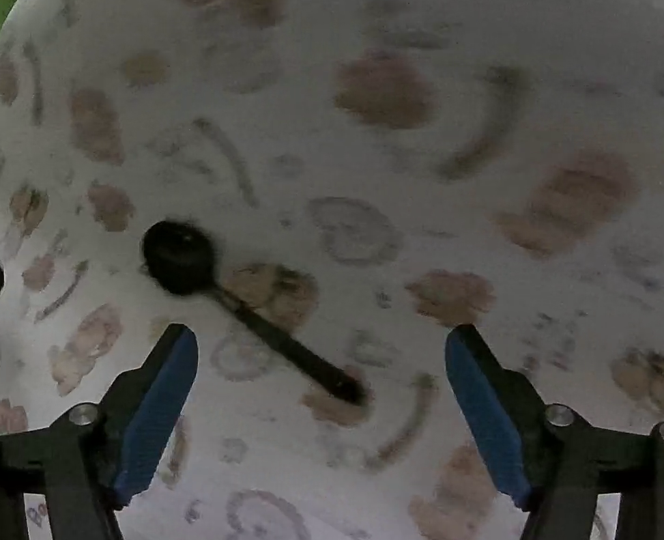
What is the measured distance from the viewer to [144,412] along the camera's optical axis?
3.02 inches

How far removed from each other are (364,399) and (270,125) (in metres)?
0.10

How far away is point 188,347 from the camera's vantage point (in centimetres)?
10.3

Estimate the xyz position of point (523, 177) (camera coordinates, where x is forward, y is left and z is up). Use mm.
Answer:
(98, -50, 23)

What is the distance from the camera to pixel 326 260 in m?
0.17

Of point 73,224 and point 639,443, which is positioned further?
point 73,224

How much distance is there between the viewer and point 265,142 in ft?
0.41

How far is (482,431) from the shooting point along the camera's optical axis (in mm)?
84

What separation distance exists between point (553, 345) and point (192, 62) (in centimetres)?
16.3

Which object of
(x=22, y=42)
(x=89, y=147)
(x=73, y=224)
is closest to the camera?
(x=22, y=42)

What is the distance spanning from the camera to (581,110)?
2.94 inches

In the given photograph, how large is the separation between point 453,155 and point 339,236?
0.196 ft

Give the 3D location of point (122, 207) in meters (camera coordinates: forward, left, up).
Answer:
(0.190, 0.105, 0.029)

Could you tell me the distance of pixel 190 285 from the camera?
0.17m

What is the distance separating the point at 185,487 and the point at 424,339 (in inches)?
4.26

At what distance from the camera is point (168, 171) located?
6.09 inches

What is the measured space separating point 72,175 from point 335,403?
0.17 meters

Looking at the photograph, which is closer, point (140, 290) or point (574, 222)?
point (574, 222)

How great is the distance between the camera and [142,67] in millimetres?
111

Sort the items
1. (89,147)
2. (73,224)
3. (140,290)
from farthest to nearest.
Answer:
(73,224) → (140,290) → (89,147)

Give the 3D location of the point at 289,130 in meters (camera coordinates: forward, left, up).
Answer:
(0.117, 0.012, 0.040)

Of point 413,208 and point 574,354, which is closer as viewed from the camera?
point 413,208

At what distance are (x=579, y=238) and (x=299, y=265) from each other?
10.7 cm
